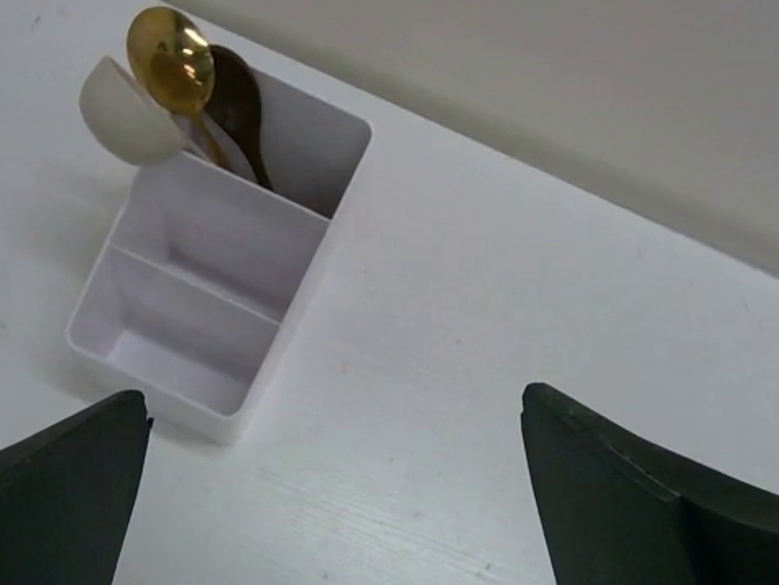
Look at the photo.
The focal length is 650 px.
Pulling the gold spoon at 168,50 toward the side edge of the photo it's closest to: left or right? left
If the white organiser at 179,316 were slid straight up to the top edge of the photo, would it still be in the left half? yes
